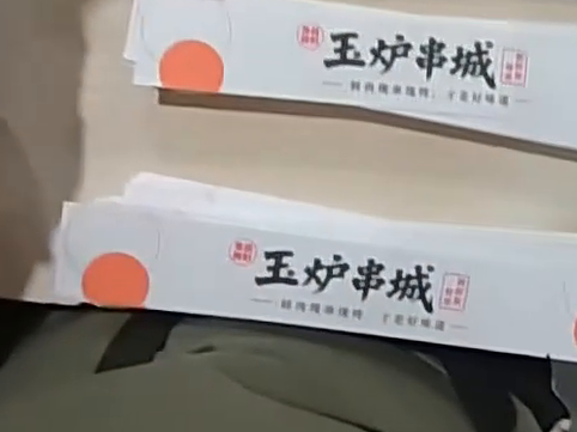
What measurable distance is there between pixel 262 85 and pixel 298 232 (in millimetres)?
76

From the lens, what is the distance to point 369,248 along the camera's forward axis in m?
0.37

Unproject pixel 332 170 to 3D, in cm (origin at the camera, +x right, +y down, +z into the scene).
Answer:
(2.3, -2.4, 39.5)

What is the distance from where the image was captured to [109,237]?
1.182 ft

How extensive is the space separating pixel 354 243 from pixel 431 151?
0.07 meters

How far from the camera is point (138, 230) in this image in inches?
14.22

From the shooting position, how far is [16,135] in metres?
0.39

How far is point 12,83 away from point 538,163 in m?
0.28

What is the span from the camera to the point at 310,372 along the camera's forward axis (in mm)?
364

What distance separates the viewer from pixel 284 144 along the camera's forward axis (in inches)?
15.34

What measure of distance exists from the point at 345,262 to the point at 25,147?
0.17 meters

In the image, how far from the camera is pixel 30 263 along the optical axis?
0.40 m

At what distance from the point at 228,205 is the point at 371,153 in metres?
0.08

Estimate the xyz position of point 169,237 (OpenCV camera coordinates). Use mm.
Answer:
(-56, 10, 363)

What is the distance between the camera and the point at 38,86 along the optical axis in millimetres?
389

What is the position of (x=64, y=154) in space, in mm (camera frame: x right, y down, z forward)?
(-116, -32, 396)

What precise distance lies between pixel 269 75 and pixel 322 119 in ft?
0.12

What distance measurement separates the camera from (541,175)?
0.41 m
